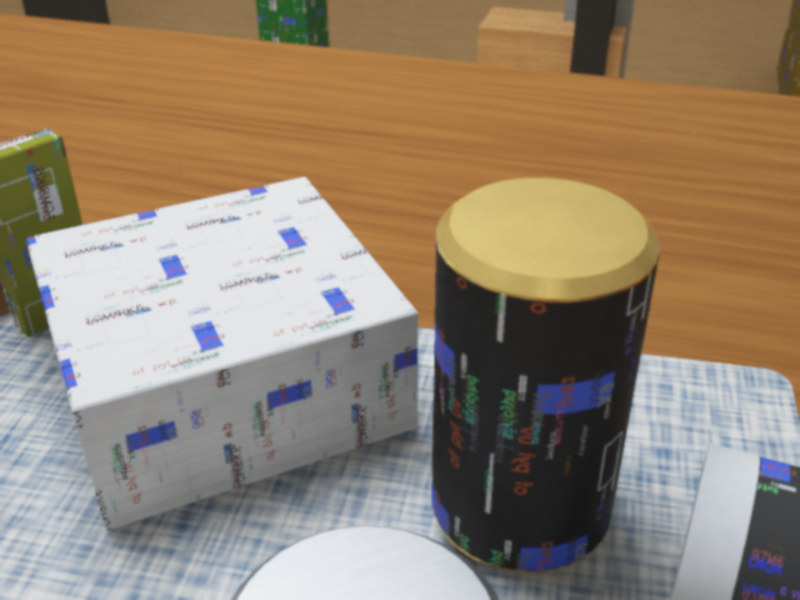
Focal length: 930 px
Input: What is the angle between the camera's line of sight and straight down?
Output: 55°
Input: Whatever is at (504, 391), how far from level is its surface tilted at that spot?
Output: 90°
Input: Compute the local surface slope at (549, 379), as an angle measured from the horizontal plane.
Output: 90°
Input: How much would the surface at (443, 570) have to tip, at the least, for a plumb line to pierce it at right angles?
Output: 0°
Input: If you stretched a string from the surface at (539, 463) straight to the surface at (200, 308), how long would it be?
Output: 5.6 in
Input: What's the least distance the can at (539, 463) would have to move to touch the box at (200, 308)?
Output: 0.9 in
